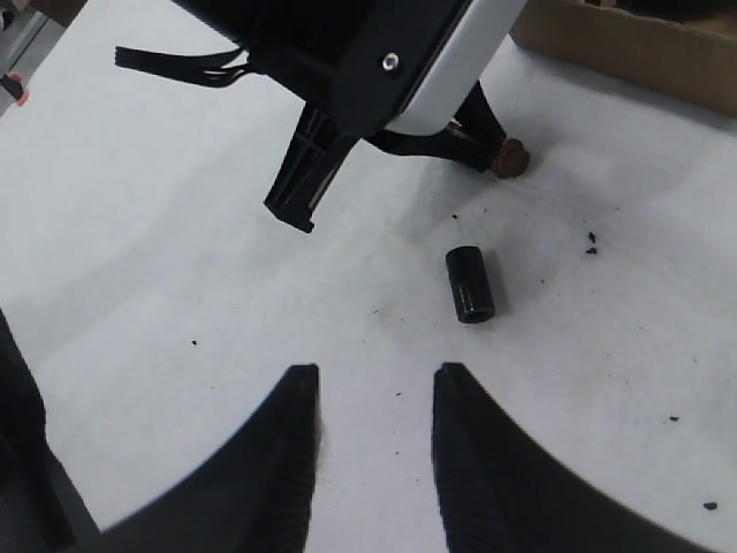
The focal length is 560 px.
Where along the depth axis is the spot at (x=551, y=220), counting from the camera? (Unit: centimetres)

26.6

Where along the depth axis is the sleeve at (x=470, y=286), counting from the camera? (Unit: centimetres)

26.2

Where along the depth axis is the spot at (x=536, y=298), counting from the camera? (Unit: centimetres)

25.6

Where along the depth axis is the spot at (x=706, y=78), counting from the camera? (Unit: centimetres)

23.8

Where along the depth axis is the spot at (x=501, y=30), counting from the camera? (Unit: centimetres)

14.9

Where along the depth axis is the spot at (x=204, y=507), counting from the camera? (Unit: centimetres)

6.7

